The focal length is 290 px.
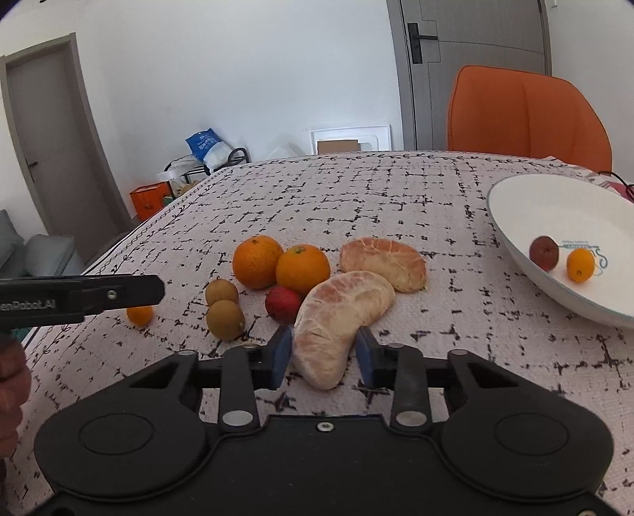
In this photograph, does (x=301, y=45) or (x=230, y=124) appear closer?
(x=301, y=45)

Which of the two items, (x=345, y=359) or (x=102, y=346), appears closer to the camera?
(x=345, y=359)

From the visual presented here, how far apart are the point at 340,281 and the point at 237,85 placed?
1.881m

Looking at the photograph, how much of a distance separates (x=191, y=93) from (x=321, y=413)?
217.2 centimetres

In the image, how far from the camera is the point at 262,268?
21.2 centimetres

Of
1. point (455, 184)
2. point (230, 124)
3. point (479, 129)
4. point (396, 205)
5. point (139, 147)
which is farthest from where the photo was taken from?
point (139, 147)

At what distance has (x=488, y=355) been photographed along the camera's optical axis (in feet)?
0.473

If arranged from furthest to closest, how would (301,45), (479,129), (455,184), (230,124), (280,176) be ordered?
(230,124)
(301,45)
(479,129)
(280,176)
(455,184)

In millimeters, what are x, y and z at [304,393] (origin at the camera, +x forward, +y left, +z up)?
(148, 12, -71)

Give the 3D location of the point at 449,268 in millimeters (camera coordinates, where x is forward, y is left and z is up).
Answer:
(208, -93, -5)

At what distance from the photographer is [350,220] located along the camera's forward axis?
0.281 metres

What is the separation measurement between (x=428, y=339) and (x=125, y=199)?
2910 millimetres

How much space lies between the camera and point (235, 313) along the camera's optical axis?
0.181 meters

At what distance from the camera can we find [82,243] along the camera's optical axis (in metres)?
1.905

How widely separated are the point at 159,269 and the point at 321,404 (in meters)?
0.223

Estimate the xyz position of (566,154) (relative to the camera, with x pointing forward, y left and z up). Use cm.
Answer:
(52.9, -61.4, 27.2)

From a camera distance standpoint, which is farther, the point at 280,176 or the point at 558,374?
the point at 280,176

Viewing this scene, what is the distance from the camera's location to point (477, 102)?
21.18 inches

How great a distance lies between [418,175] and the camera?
13.80 inches

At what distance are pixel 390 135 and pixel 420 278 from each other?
1545mm

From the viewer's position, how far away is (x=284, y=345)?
115 mm

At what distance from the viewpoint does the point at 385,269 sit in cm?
20.3

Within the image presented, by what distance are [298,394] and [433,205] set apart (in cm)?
22.2
